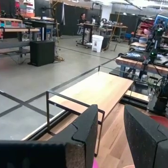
So how far away from us is pixel (52, 88) in this picture?
(1) 4 ft
(2) 20 ft
(3) 9 ft
(3) 9 ft
Need depth of pixel (23, 82) from the camera.
(1) 10 ft
(2) 14 ft
(3) 4 ft
(4) 7 ft
(1) 10 ft
Is pixel (59, 19) nearer to the point the photo was taken from than pixel (149, 155)?
(1) Yes
(2) No
(2) No
How far is pixel (59, 19) located from pixel (52, 88)?
(1) 6 ft
(2) 12 ft
(2) 12 ft
Tell me the distance between the camera and pixel (28, 9).
(1) 15 ft
(2) 22 ft
(1) 15 ft
Distance of pixel (23, 82) relative to pixel (28, 9)?
(1) 13 ft
(2) 6 ft
(3) 9 ft
(4) 4 ft
(3) 9 ft
